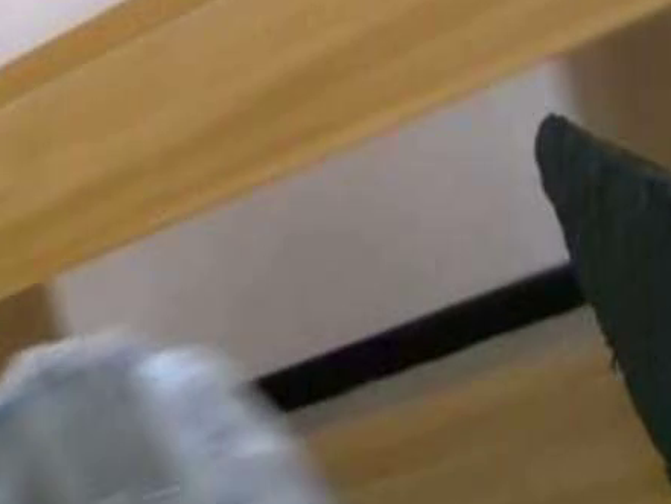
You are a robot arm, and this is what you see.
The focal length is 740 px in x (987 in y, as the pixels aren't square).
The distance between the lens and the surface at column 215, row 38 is 366 mm.
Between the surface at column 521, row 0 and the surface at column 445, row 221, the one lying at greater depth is the surface at column 445, row 221.
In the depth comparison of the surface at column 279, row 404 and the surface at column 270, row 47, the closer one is the surface at column 270, row 47.
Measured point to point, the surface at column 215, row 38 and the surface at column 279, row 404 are 784 mm apart.
